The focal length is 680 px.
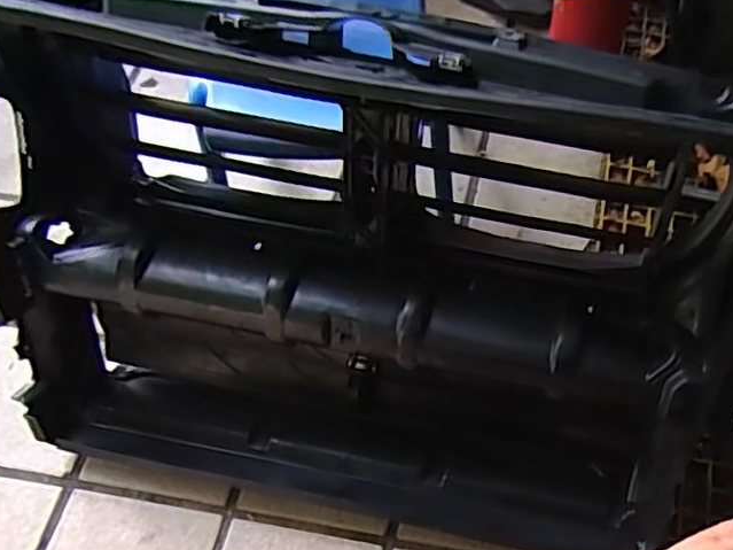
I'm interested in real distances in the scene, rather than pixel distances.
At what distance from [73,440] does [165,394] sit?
0.129 m

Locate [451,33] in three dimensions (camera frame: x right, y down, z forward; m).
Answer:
(0.085, -0.223, 0.677)

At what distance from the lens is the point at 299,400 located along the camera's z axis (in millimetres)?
949

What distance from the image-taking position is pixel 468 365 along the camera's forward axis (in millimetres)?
733

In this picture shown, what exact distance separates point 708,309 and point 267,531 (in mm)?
615

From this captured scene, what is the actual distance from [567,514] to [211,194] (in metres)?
0.642

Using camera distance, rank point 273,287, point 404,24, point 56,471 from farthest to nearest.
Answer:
point 56,471 > point 273,287 > point 404,24

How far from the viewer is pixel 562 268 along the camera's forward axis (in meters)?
0.776

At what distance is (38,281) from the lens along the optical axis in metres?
0.873

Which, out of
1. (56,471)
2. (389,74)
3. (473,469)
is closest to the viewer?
(389,74)

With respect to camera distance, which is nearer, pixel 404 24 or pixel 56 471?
pixel 404 24

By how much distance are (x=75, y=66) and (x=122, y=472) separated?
0.506 m

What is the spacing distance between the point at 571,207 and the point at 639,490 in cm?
52.1

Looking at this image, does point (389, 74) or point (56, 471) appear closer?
point (389, 74)

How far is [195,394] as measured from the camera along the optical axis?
1032 mm

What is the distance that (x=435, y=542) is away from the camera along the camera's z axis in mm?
841

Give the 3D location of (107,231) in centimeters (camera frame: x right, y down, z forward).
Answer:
(-28.7, -4.2, 86.2)

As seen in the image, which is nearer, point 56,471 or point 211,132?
point 211,132

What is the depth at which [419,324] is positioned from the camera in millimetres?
725

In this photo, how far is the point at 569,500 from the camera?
0.823 m

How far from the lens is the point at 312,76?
62.0cm

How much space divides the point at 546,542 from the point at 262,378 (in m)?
0.448

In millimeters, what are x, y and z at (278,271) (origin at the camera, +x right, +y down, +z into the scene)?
(-91, 1, 782)
